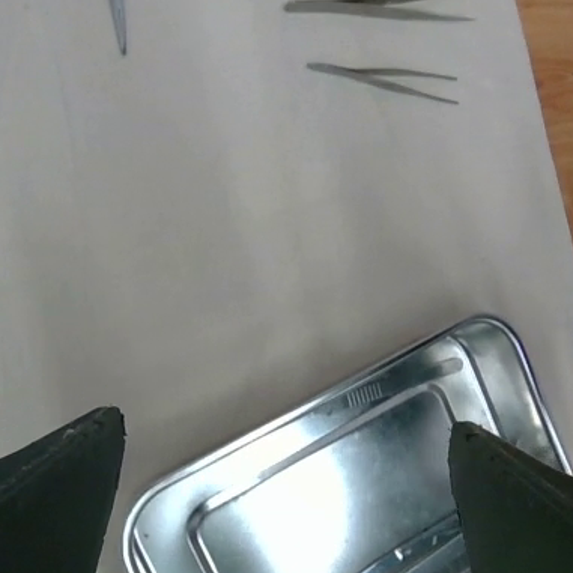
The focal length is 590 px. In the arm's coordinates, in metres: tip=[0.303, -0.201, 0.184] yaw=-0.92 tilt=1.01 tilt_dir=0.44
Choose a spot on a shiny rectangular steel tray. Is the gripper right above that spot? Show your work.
Shiny rectangular steel tray: at (298, 558)
Going straight down, the gripper lands at: (181, 422)
Error right in the image ~ 0.068 m
Error up in the image ~ -0.074 m
Image right, in the arm's axes = (cos(yaw), sin(yaw)) = (cos(-0.92), sin(-0.92)) = (0.606, -0.796)
Image up, in the arm's axes = (-sin(yaw), cos(yaw)) = (0.796, 0.606)
Move = error right * image right + error up * image up = 0.068 * (0.606, -0.796) + (-0.074) * (0.796, 0.606) = (-0.018, -0.099) m
Goal = tip + move = (0.303, -0.201) + (-0.018, -0.099) = (0.285, -0.300) m
Length of the move = sqrt((-0.018)**2 + (-0.099)**2) = 0.101 m
Lined up (within 0.02 m)? 0.101 >= 0.02, so no
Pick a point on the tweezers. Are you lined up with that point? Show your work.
Tweezers: at (369, 77)
Going straight down, the gripper lands at: (181, 422)
Error right in the image ~ 0.102 m
Error up in the image ~ 0.209 m
Image right, in the arm's axes = (cos(yaw), sin(yaw)) = (cos(-0.92), sin(-0.92)) = (0.606, -0.796)
Image up, in the arm's axes = (-sin(yaw), cos(yaw)) = (0.796, 0.606)
Move = error right * image right + error up * image up = 0.102 * (0.606, -0.796) + 0.209 * (0.796, 0.606) = (0.228, 0.045) m
Goal = tip + move = (0.303, -0.201) + (0.228, 0.045) = (0.531, -0.156) m
Length of the move = sqrt(0.228**2 + 0.045**2) = 0.232 m
Lined up (within 0.02 m)? 0.232 >= 0.02, so no
